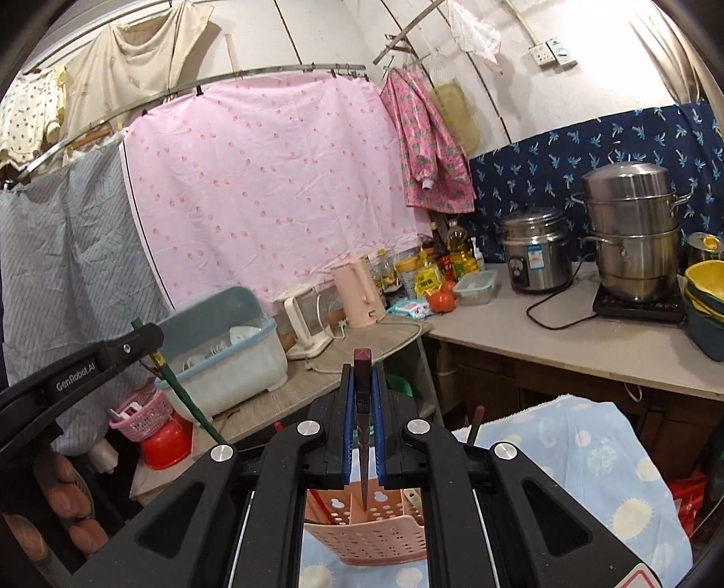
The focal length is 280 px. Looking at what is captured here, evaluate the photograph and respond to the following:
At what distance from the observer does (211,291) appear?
2.908ft

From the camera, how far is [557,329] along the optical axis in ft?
1.939

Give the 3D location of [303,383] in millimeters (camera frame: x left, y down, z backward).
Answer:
(170, 225, -760)

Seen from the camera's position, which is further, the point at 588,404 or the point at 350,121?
the point at 350,121

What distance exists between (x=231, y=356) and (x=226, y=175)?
63.6cm

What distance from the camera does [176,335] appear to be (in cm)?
74.8

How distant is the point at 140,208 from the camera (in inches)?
27.71

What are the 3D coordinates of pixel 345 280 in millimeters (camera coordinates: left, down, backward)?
(67, -84, -982)

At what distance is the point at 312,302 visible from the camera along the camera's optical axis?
3.102 ft

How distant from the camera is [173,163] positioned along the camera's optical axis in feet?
2.394

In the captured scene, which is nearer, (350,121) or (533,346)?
(533,346)

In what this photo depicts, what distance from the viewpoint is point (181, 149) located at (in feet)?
2.410

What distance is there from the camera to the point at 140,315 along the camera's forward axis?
742mm

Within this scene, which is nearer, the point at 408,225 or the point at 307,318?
the point at 307,318

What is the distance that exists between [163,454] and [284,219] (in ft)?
3.052

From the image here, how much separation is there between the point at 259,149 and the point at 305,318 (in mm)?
663

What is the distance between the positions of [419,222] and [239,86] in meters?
1.031
